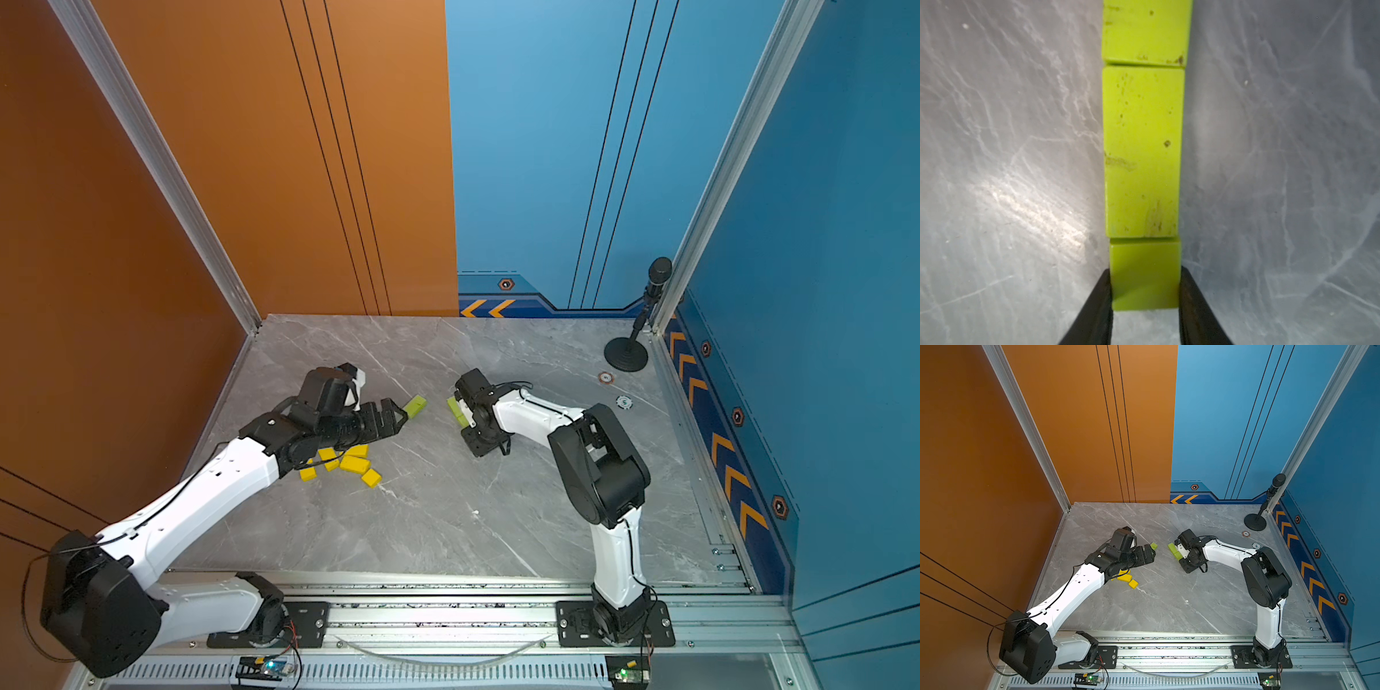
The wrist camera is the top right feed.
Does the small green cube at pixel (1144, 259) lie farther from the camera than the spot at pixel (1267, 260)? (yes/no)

No

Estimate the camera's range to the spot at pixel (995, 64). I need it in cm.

Its depth is about 7.7 cm.

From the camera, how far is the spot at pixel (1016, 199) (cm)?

The camera is 8.8 cm from the spot at pixel (1016, 199).

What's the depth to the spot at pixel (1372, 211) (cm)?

Somewhere near 10.1 cm.

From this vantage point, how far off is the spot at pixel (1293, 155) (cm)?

It's 9.2 cm away.

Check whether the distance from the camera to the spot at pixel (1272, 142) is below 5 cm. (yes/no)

No

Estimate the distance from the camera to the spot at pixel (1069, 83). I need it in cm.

Depth: 8.0 cm.

